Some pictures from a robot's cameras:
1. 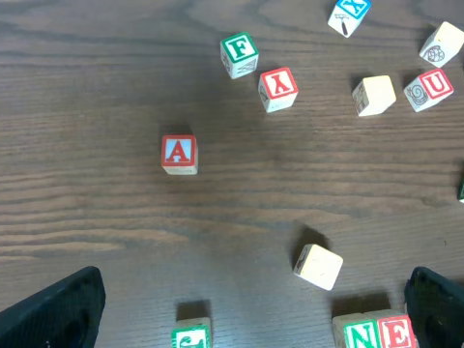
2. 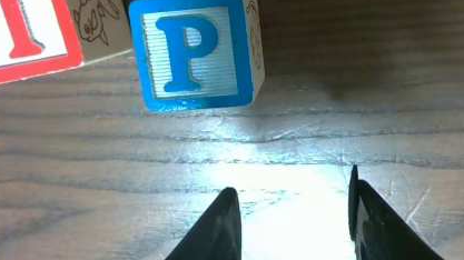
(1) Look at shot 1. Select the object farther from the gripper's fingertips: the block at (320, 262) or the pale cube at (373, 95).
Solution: the pale cube
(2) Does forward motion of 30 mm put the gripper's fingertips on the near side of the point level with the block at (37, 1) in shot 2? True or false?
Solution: false
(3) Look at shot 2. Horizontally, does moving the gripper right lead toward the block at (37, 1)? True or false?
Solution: false
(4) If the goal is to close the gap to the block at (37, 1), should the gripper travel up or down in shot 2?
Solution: up
